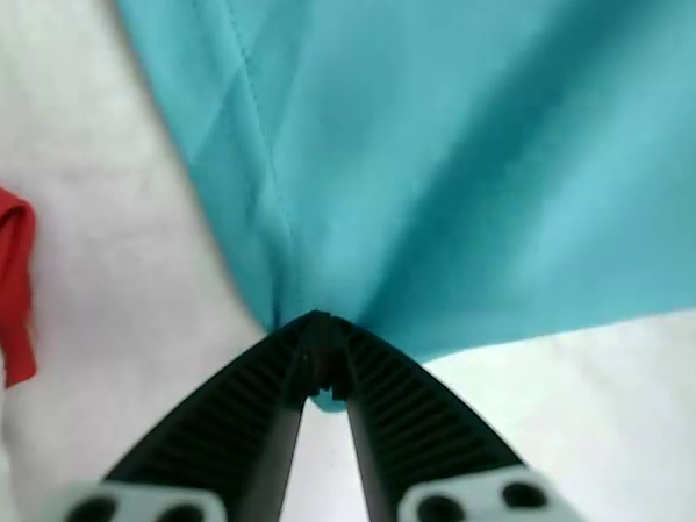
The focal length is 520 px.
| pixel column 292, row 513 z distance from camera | 16 cm |
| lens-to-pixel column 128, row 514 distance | 7 cm |
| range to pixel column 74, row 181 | 12 cm |
